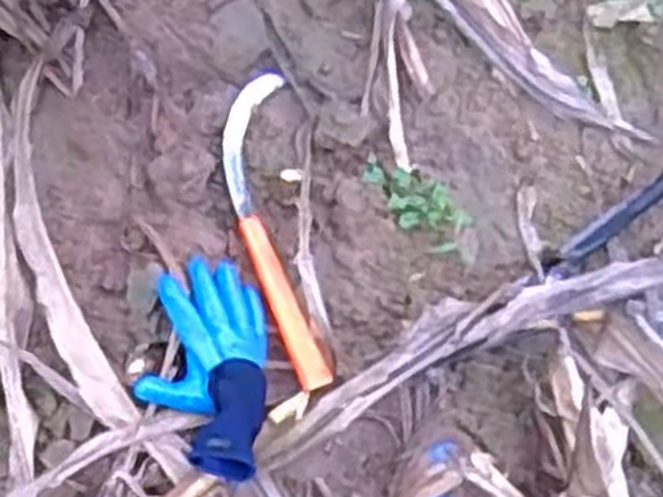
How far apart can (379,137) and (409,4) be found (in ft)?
0.564

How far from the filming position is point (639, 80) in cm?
128.9

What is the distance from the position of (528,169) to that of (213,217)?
14.73 inches

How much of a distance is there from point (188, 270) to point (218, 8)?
33.2 cm

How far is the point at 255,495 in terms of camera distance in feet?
3.621

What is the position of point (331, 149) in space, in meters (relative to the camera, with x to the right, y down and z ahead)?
(0.000, -0.111, 1.196)

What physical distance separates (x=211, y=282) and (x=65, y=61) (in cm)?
29.0

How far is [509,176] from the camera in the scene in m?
1.255

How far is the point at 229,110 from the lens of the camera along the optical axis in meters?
1.193

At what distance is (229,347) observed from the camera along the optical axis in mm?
1093

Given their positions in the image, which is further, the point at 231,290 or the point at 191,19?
the point at 191,19

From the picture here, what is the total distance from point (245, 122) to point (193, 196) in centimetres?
10.3

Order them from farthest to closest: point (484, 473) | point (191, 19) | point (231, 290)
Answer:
point (191, 19)
point (231, 290)
point (484, 473)

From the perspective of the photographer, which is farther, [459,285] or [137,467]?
[459,285]

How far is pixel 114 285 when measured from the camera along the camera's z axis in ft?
3.819

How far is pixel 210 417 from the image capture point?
109.5cm

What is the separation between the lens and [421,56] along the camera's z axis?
4.088 ft

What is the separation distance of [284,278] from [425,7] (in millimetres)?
371

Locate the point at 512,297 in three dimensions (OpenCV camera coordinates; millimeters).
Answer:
(187, 50, 1119)

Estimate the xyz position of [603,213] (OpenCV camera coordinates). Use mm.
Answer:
(310, -40, 1235)

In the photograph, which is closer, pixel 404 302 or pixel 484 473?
pixel 484 473

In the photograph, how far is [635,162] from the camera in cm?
125.9

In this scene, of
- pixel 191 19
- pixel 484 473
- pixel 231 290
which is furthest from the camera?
pixel 191 19
